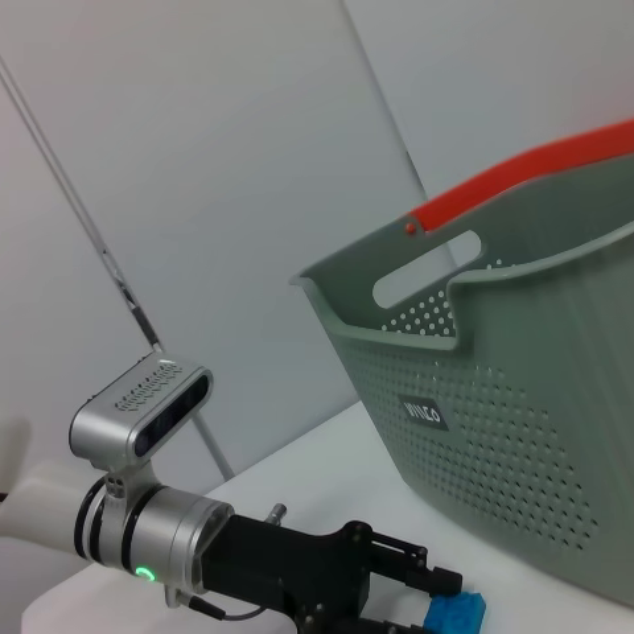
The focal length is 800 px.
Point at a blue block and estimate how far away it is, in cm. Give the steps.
Position in the image: (462, 606)
Opposite edges: (427, 613), (484, 613)
Apparent span = 484 - 427 = 57 px
Physical span ≈ 3.3 cm
Distance from the camera = focal length × physical span / apparent span = 800 × 3.3 / 57 = 46.3 cm
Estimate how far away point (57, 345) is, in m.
0.827
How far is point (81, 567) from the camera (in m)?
0.854
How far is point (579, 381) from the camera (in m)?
0.342
